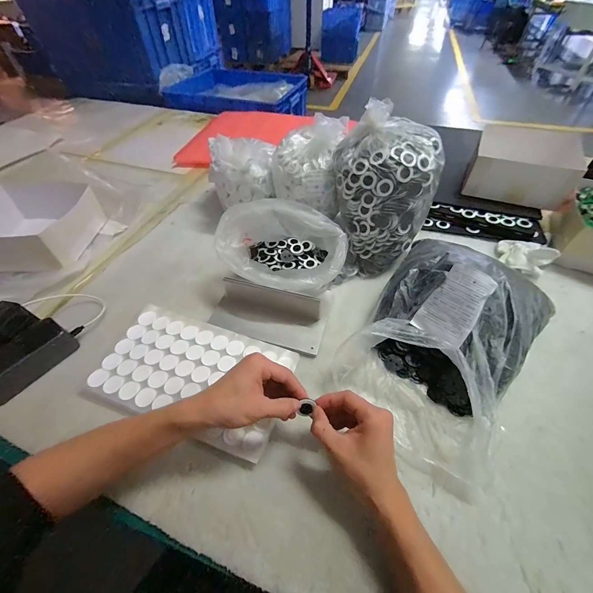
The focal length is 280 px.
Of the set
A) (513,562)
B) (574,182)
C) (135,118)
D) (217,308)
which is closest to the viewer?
(513,562)

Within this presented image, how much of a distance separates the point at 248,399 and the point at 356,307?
286 millimetres

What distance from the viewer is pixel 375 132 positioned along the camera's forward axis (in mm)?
486

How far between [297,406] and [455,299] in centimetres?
26.3

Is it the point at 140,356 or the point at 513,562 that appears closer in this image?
the point at 513,562

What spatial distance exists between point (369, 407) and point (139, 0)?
1.54 meters

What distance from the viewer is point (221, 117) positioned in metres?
1.00

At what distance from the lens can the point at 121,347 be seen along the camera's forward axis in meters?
0.45

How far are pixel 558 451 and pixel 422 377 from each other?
188 mm

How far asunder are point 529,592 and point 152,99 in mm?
1714

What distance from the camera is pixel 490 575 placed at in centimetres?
30.2

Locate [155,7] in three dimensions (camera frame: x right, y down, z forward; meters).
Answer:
(-0.537, -1.103, 1.083)

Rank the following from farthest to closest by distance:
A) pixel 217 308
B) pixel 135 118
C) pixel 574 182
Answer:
pixel 135 118, pixel 574 182, pixel 217 308

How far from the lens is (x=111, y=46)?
111.9 centimetres

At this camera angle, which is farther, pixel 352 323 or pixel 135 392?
pixel 352 323

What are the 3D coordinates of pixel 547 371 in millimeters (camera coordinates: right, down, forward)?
(399, 119, 450)

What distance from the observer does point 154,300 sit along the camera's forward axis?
1.717 feet

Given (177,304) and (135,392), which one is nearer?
(135,392)

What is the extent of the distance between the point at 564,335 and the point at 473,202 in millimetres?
402

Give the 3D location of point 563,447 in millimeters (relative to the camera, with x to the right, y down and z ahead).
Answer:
(360, 204, 382)

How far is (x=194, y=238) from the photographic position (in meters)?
0.66

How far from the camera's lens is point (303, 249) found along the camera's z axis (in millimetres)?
577

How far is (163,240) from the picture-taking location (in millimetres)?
648
